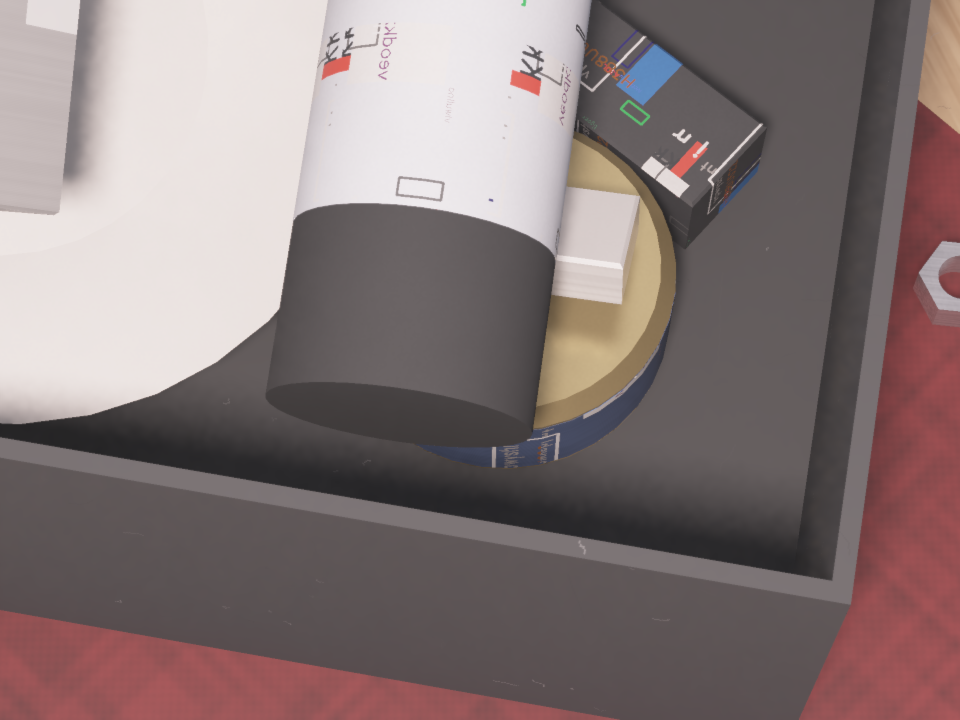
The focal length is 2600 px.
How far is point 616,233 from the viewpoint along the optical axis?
2.025ft

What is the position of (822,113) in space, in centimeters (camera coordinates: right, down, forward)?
(9.1, -6.6, 69.3)

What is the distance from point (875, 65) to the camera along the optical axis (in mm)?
656

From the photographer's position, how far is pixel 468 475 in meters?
0.654

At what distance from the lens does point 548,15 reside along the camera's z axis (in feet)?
1.892

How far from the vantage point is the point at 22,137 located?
1.824 ft

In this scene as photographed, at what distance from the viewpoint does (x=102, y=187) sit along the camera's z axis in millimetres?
643

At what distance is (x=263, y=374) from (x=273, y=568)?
0.105 metres

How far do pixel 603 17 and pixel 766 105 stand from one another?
0.175 feet

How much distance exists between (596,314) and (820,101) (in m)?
0.105

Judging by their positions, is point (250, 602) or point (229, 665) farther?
point (229, 665)

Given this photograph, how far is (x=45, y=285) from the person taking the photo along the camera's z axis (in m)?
0.631

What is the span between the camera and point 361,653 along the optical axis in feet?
2.034

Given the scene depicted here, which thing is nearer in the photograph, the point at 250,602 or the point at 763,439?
the point at 250,602

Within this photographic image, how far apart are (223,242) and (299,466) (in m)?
0.060

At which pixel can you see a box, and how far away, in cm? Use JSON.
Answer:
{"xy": [665, 124], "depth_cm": 66.1}

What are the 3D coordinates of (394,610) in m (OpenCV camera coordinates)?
(-0.019, 0.056, 0.581)
